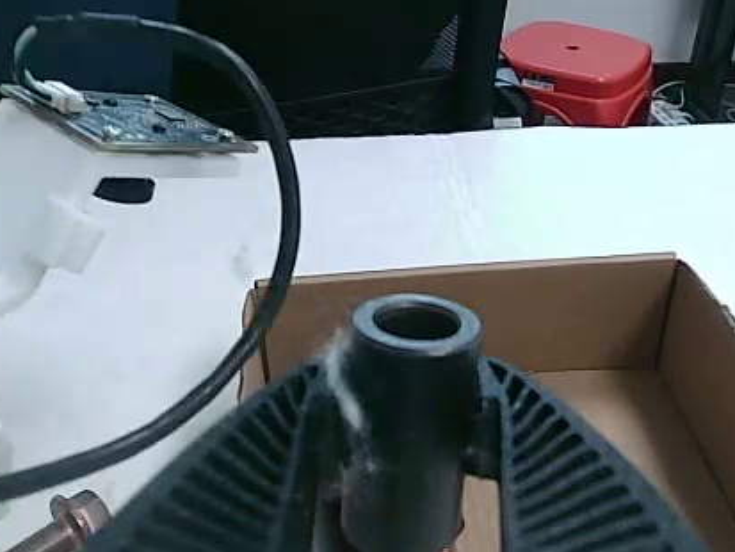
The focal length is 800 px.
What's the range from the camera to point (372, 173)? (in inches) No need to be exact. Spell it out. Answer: Seventeen inches
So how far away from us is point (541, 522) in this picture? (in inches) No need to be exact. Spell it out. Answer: Four inches
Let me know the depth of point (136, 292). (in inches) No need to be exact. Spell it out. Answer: Fourteen inches
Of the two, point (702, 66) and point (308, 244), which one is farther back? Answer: Point (702, 66)
